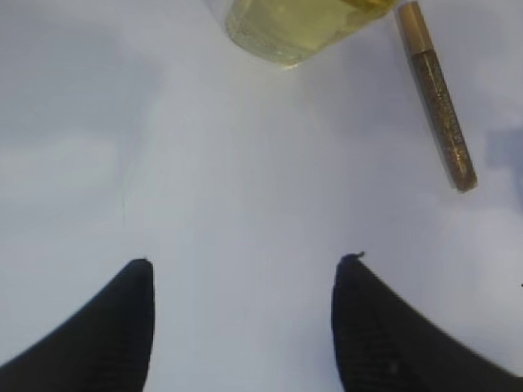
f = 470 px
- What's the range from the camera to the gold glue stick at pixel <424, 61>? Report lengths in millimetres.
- 305 mm
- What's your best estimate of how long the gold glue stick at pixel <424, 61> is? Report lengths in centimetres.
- 12.9 cm
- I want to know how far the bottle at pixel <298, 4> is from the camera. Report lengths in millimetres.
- 186 mm
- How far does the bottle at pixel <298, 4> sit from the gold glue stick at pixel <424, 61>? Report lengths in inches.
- 6.0 in
